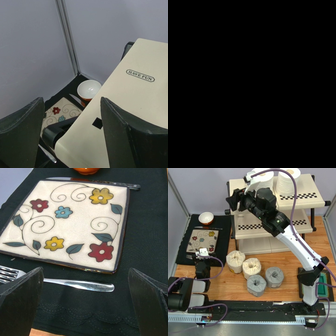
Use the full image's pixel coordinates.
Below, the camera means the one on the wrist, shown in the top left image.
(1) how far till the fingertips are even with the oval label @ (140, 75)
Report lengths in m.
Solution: Roughly 0.069 m.
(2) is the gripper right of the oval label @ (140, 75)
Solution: no
